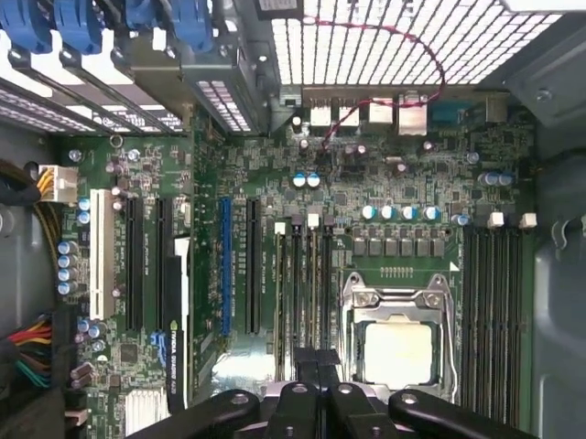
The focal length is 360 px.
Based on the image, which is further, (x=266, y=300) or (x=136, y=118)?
(x=266, y=300)

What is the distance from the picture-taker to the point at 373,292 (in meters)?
0.240

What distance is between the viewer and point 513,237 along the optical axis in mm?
235

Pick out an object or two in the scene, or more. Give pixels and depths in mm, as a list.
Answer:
- processor (396,352): 236 mm

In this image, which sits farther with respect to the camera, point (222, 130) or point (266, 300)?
point (266, 300)

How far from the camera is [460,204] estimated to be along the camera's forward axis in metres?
0.240

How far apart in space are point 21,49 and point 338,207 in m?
0.181

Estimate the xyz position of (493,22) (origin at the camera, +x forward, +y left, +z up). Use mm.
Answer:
(139, -79, 79)

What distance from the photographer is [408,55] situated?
6.62 inches

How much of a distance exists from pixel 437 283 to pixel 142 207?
20.6 cm

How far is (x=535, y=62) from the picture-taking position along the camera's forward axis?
0.553ft

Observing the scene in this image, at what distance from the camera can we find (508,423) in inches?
9.32

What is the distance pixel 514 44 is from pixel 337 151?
0.370ft

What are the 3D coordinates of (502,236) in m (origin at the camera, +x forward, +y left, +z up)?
(0.235, -0.138, -0.008)

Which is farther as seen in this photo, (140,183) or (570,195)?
(140,183)

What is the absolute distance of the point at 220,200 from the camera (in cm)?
22.7

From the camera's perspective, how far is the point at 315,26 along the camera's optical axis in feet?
0.465

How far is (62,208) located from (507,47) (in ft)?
0.914
